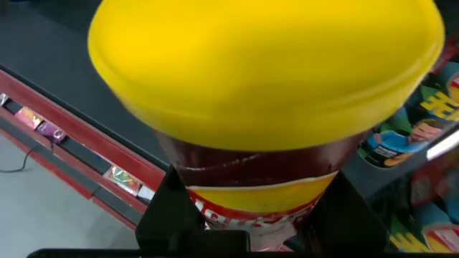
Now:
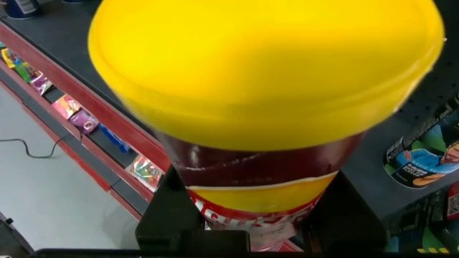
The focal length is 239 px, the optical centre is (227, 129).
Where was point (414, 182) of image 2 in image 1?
[386, 163]
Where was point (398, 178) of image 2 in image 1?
[371, 160]
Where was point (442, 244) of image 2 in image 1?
[408, 230]
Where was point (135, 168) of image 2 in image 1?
[113, 173]
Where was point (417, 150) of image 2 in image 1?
[385, 133]
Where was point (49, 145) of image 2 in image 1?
[19, 159]
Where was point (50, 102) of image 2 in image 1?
[13, 113]
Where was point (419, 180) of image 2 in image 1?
[389, 161]
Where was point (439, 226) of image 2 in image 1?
[404, 212]
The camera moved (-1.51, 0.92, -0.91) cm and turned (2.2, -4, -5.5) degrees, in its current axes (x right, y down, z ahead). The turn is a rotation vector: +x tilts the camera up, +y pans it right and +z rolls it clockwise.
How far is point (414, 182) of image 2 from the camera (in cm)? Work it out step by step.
Same point in image 1: (386, 163)
Lens distortion: small
With the camera's turn undone = (386, 163) rotated by (-2.2, 4, 5.5) degrees = (408, 191)
Disparity in y = 191 - 182 = 9 px, too small to triangulate
Estimated depth ~ 30.4 cm
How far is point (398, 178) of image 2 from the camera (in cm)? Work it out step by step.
Same point in image 1: (371, 160)
Lens distortion: small
With the camera's turn undone = (371, 160) rotated by (-2.2, 4, 5.5) degrees = (392, 186)
Disparity in y = 186 - 178 = 8 px, too small to triangulate
Estimated depth ~ 31.8 cm
